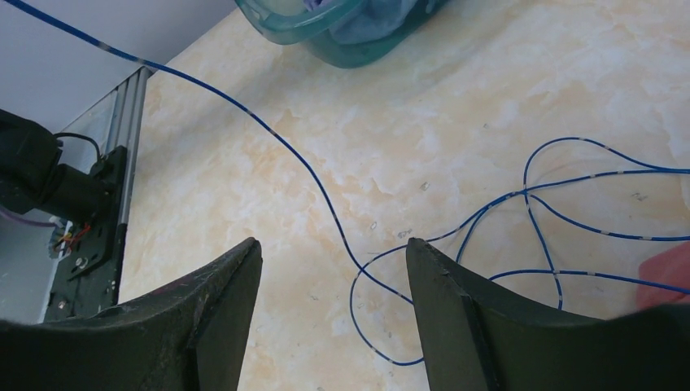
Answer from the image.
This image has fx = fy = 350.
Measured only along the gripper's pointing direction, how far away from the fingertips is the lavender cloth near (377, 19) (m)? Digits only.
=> 0.280
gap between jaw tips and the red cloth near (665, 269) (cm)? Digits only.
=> 14.2
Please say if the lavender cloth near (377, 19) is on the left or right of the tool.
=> right
